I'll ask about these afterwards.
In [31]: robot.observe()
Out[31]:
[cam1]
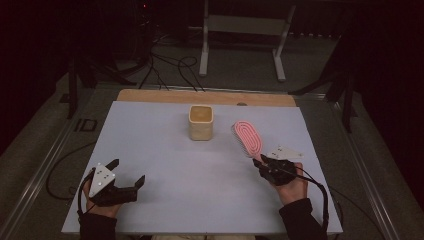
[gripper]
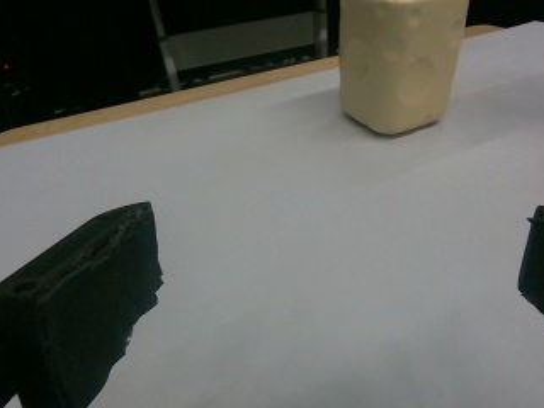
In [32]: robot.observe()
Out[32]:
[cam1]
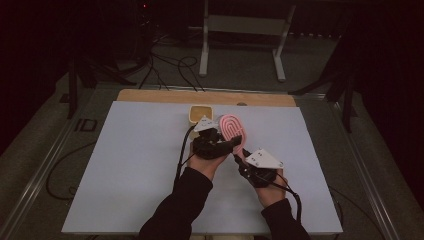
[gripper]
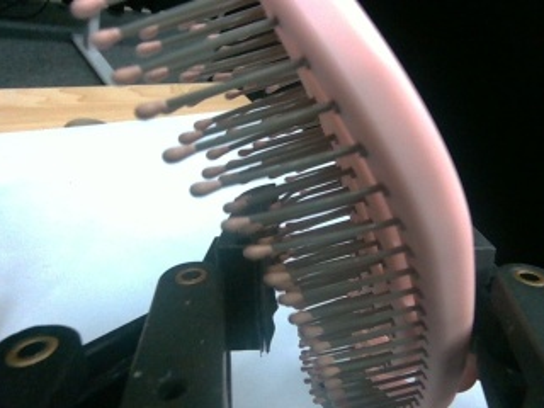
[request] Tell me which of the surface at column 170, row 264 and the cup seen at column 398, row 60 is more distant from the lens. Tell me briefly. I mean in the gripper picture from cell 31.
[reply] The cup seen at column 398, row 60.
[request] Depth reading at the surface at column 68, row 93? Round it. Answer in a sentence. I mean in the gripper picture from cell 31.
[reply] That's 168 cm.
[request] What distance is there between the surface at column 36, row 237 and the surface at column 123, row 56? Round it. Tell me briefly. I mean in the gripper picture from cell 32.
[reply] roughly 167 cm
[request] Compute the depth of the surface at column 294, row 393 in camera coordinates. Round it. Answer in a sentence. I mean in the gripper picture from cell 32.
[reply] The camera is 25 cm from the surface at column 294, row 393.
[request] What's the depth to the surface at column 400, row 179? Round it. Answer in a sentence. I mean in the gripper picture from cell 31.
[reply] The surface at column 400, row 179 sits about 28 cm away.
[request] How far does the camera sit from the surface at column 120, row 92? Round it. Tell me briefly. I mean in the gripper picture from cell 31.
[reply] 161 cm or so.
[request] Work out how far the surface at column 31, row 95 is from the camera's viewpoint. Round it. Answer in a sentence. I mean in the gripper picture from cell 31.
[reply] The depth is 160 cm.
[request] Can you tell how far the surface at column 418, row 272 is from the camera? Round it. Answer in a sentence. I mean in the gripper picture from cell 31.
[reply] The camera is 21 cm from the surface at column 418, row 272.
